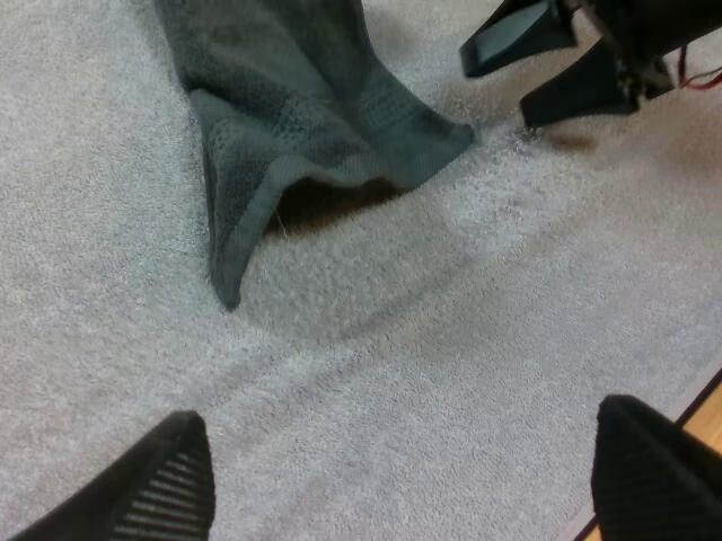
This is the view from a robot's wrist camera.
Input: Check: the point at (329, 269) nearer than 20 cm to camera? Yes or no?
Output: No
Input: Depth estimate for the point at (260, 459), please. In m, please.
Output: Around 0.343 m.
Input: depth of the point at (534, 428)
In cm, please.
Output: Maybe 38.2 cm.
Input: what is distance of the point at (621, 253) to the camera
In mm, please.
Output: About 455 mm.
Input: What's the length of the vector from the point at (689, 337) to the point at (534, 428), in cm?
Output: It comes to 13.0 cm.
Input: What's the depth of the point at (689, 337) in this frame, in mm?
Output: It's roughly 435 mm from the lens.
